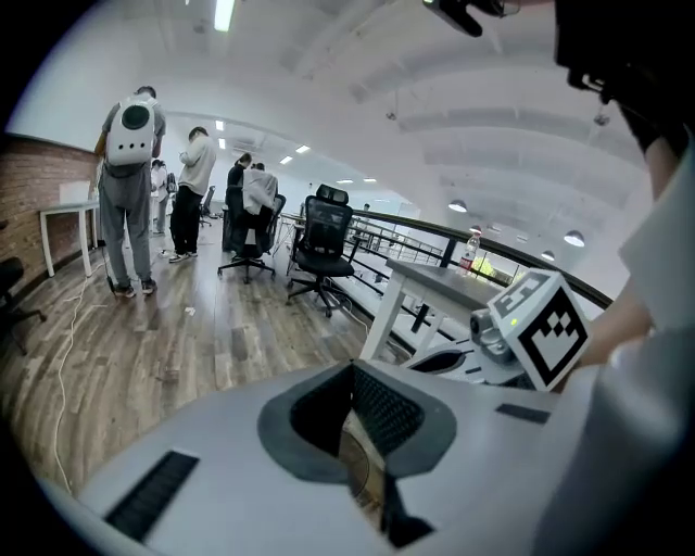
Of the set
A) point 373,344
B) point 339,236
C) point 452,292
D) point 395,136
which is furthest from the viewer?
point 395,136

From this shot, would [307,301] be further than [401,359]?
Yes

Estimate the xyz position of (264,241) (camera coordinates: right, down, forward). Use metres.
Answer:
(-0.865, -0.380, 1.546)

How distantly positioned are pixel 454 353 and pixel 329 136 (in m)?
4.111

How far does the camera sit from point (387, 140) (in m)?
3.360

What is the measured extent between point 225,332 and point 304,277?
4.230ft

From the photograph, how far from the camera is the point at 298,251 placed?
5.208 feet

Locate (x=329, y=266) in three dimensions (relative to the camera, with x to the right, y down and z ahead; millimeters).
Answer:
(-165, -104, 1395)

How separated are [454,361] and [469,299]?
0.230 meters

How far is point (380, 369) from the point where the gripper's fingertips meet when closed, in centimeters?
2.2

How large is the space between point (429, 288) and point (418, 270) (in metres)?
0.060

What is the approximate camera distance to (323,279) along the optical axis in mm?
1622

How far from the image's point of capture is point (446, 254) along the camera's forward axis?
1.135 metres

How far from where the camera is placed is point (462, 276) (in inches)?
27.20

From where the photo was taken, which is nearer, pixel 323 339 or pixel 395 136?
pixel 323 339

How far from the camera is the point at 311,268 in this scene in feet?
4.234

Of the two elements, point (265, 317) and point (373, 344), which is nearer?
point (373, 344)

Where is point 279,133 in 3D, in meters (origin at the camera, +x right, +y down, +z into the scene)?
(-1.280, -2.705, 2.293)

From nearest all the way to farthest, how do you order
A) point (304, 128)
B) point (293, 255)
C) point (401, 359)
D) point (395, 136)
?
point (401, 359), point (293, 255), point (304, 128), point (395, 136)

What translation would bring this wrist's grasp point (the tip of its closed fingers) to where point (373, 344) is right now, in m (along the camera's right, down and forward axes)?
(0.078, 0.182, 0.441)

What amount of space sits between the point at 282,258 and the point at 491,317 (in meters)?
2.878

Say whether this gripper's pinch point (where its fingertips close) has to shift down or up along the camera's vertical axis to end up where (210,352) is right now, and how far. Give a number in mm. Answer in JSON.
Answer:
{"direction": "down", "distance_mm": 375}

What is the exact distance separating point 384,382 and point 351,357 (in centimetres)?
109.6

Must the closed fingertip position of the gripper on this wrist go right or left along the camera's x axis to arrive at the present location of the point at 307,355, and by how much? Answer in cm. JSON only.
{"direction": "left", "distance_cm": 27.0}

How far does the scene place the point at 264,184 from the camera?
110.1cm

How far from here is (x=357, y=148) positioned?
10.527 feet

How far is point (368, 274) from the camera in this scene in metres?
2.053
